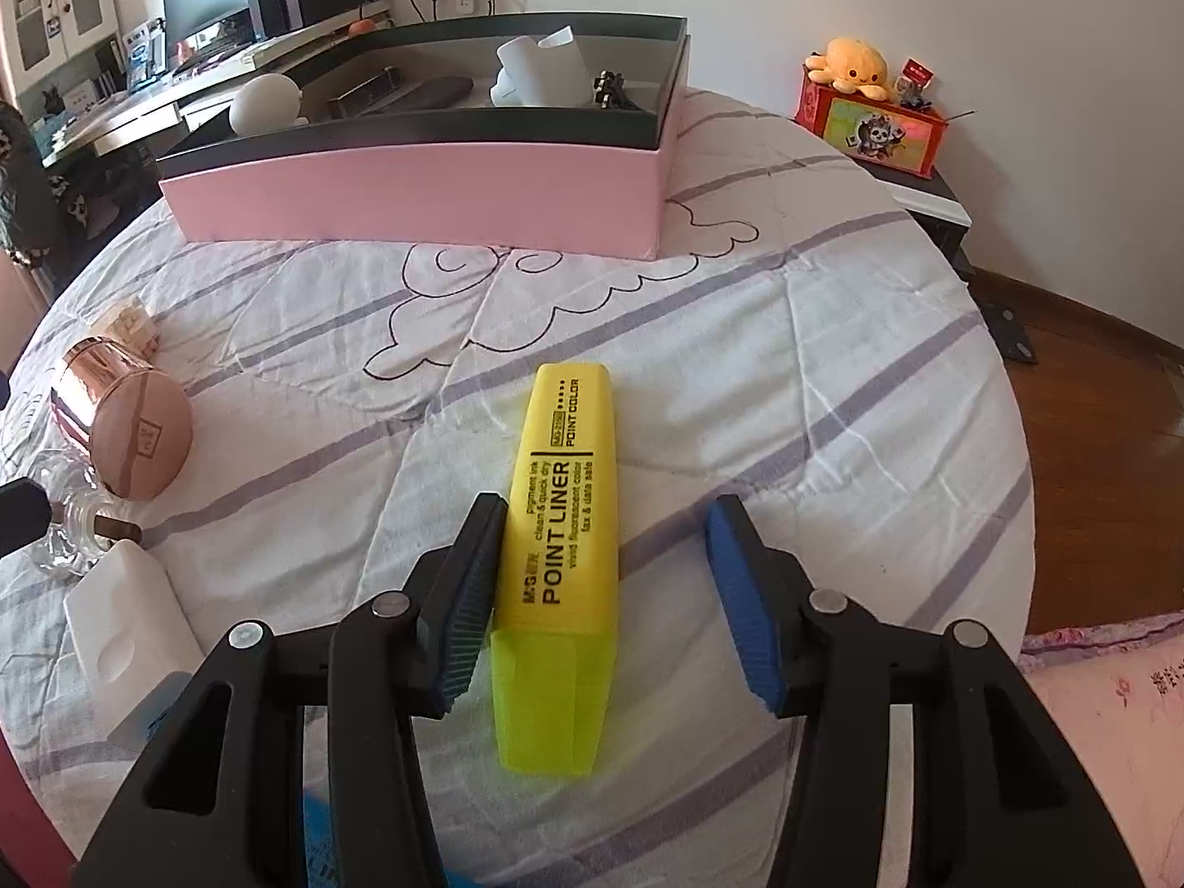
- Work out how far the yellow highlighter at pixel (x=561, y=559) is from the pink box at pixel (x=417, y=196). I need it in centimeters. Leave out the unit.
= 15.6
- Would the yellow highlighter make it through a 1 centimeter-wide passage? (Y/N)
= N
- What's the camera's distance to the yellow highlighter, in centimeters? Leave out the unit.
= 9.5
